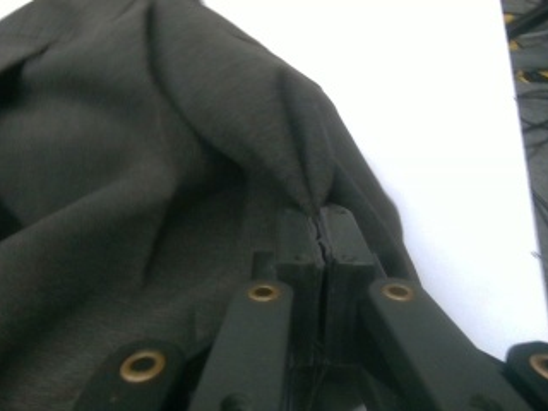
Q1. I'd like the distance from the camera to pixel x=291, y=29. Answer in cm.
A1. 34.4 centimetres.

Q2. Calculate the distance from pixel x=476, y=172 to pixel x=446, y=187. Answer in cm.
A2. 2.4 centimetres.

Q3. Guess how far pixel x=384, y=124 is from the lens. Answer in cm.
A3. 27.2 centimetres.

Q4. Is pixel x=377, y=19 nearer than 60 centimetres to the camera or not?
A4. Yes.

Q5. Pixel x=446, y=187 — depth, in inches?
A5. 9.5 inches.

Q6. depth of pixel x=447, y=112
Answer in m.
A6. 0.272 metres.

